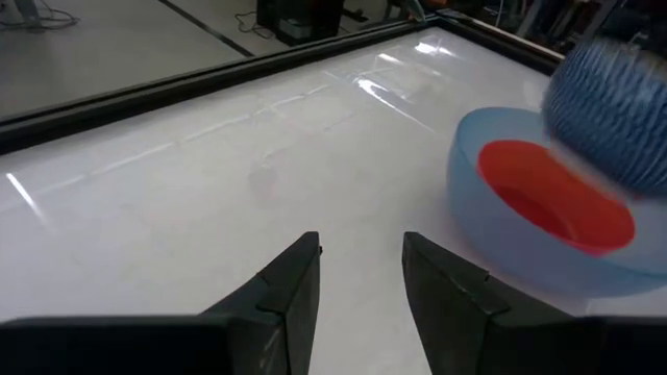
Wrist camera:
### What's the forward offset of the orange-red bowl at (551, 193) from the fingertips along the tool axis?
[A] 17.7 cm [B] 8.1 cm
[A] 17.7 cm

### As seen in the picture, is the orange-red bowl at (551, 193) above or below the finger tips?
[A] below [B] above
[B] above

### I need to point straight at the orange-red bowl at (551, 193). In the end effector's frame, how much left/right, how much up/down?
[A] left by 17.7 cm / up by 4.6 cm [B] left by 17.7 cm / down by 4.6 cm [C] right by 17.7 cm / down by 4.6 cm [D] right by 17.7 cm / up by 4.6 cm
[C] right by 17.7 cm / down by 4.6 cm

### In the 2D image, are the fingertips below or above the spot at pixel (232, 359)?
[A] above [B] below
[A] above

